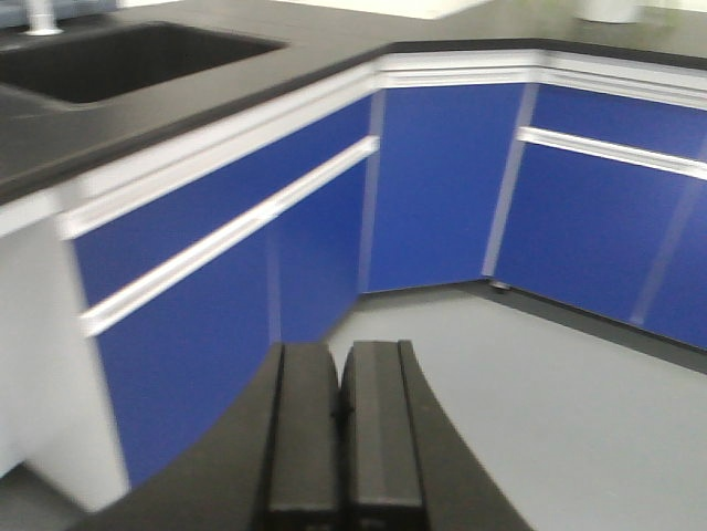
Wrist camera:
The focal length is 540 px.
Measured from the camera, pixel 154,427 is 86 centimeters away.
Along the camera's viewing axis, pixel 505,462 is 114 centimeters out.
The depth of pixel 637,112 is 121 centimeters.
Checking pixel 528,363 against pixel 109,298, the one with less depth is pixel 109,298.
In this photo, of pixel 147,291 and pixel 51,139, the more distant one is pixel 147,291.
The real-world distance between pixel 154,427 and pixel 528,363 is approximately 95 centimeters.
